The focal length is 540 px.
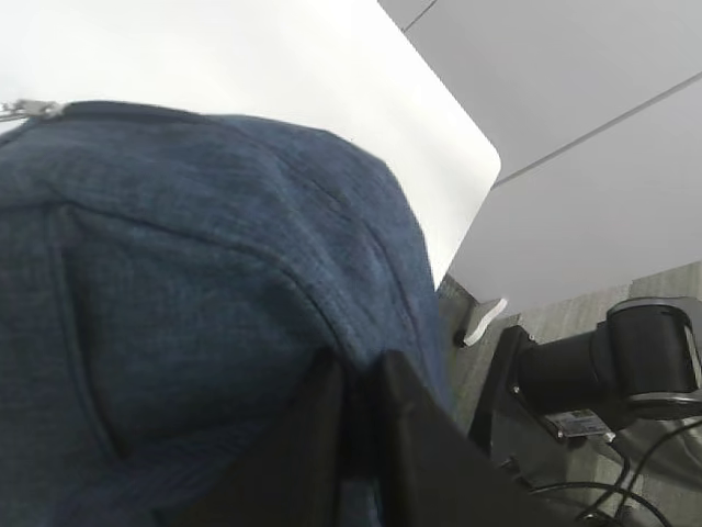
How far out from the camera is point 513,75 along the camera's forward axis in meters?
1.097

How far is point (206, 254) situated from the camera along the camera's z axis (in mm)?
113

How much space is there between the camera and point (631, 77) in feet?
3.337

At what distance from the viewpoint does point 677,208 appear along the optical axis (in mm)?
1199

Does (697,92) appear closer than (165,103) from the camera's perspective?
No

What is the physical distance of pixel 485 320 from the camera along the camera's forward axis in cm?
168.1

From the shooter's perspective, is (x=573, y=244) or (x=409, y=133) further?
(x=573, y=244)

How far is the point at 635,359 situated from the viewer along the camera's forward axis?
0.475 m

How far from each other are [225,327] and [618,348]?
46.6 centimetres

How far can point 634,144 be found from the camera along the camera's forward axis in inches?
44.09

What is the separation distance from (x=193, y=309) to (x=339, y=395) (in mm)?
37

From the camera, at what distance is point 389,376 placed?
0.103 m

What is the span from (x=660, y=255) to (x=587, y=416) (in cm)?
96.5

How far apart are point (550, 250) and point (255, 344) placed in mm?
1418

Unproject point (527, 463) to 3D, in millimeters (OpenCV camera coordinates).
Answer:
(176, 218, 544)

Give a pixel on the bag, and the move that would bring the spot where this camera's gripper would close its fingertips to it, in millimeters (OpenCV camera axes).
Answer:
(199, 286), offset (-34, -23, -7)

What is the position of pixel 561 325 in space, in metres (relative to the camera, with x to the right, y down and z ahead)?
(0.787, 0.299, 2.038)

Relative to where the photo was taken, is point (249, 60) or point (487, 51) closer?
point (249, 60)
